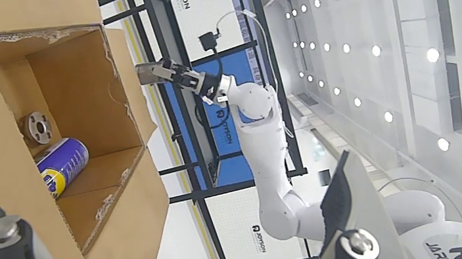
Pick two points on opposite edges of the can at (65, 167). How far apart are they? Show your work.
Actual size: about 5.6 cm
Edges: (49, 152), (75, 177)
Size in the image = sqrt((75 - 49)^2 + (177 - 152)^2) = 36 px
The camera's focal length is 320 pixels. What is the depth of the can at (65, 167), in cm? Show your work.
Distance from the camera = focal length * actual size / size in the image = 320 * 5.6 / 36 = 49.8 cm
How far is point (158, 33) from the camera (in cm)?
107.0
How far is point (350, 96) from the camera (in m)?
5.980
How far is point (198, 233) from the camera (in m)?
3.517
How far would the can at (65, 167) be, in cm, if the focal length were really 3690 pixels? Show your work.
Distance from the camera = focal length * actual size / size in the image = 3690 * 5.6 / 36 = 574.0 cm
